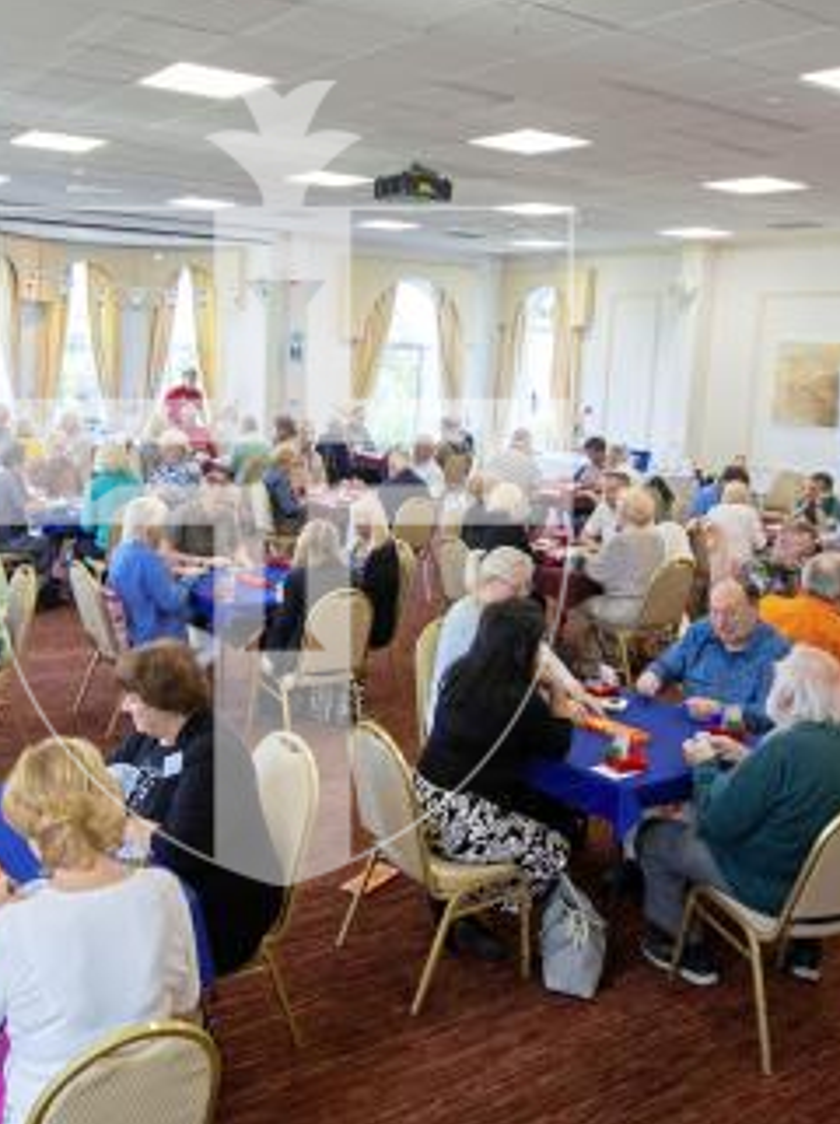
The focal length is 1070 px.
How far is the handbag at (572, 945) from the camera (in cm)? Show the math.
Edge pixels: (567, 876), (566, 996)
Actual size ≈ 39.4 cm
Size in the image = √((567 − 566)² + (996 − 876)²) = 120 px
Distance = focal length × actual size / size in the image = 1070 × 39.4 / 120 = 351.3 cm
